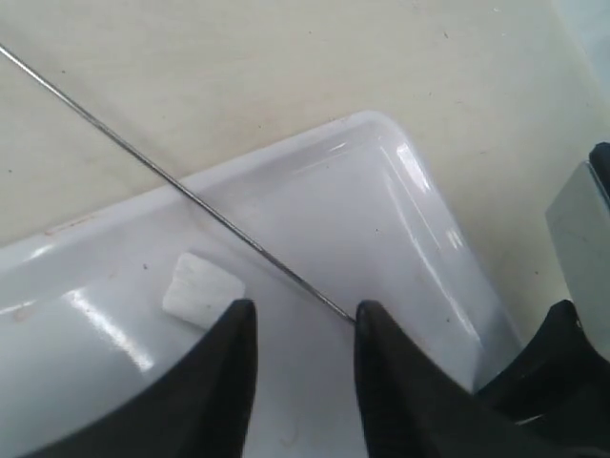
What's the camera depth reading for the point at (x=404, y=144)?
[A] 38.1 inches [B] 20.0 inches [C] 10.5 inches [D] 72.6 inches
[C] 10.5 inches

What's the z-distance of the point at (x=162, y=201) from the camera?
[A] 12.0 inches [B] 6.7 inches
[B] 6.7 inches

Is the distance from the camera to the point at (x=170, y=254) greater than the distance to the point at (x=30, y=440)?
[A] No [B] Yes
[B] Yes

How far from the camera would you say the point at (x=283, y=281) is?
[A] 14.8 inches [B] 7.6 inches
[B] 7.6 inches

